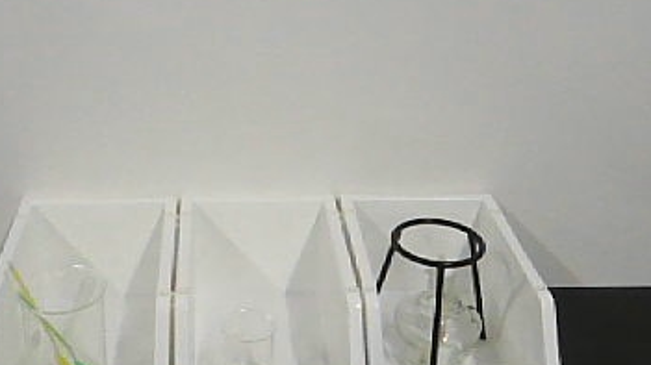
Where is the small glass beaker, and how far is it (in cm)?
(251, 328), 88.2 cm
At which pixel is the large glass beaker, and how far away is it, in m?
(58, 306), 0.921 m
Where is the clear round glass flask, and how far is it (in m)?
(408, 343), 0.840 m
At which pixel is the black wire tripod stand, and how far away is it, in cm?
(468, 262), 93.5 cm
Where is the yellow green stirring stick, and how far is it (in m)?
(63, 354), 0.836 m
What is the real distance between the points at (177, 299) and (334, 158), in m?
0.237
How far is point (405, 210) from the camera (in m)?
0.908
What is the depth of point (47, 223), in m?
0.901
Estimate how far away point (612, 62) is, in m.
0.876
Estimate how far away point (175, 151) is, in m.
0.896
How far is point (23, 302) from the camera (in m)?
0.781
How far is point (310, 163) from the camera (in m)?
0.902
